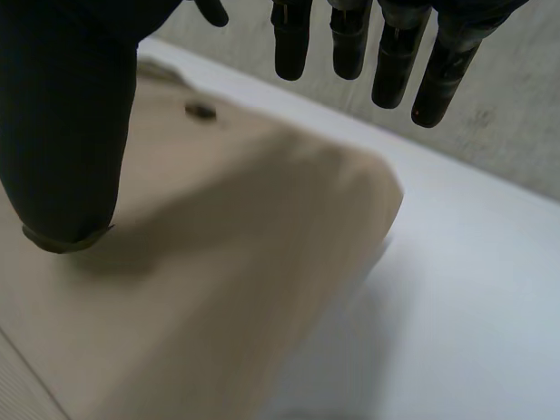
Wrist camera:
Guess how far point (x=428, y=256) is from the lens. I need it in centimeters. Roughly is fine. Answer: Approximately 32 cm.
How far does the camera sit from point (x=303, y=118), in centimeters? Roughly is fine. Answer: 62 cm.
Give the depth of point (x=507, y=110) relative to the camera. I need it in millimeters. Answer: Looks like 505 mm.
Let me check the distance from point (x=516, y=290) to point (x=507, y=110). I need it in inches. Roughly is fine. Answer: Roughly 12 in in a straight line.
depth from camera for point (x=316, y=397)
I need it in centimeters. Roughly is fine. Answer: Looks like 18 cm.
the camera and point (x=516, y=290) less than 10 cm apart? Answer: No
